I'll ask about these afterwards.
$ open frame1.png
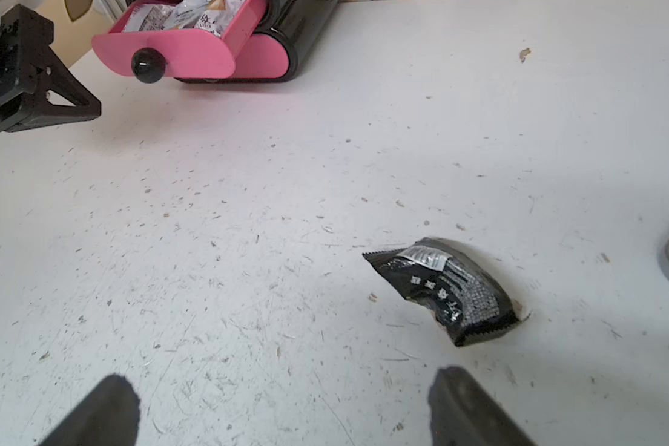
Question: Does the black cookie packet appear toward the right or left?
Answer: Right.

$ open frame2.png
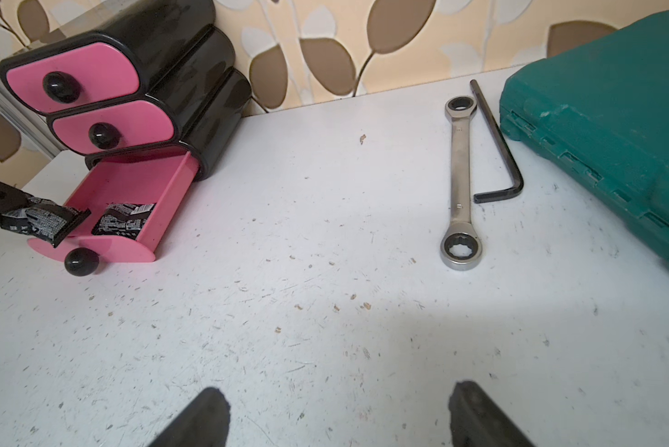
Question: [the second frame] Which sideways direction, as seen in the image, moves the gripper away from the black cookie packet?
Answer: Right.

